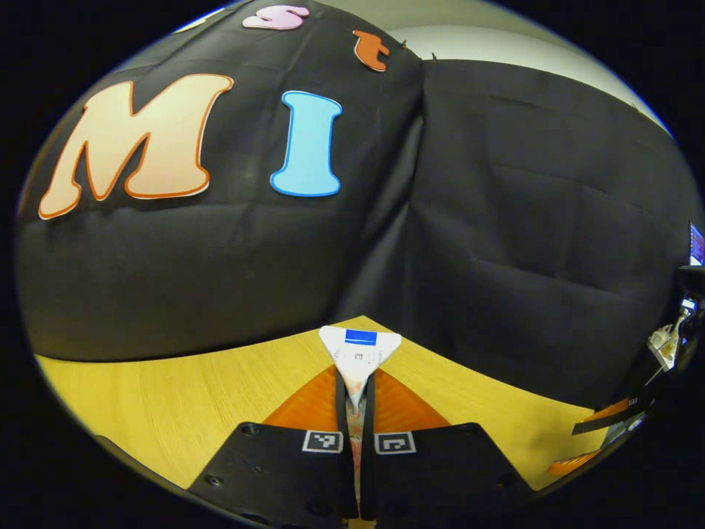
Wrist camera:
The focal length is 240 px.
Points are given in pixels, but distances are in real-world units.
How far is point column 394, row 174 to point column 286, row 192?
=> About 0.377 m.
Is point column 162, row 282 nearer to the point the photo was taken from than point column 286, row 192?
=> Yes.
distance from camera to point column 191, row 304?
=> About 0.348 m.
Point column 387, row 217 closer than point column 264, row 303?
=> No.
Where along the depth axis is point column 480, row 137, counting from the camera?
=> About 0.601 m.
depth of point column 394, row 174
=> About 0.660 m.
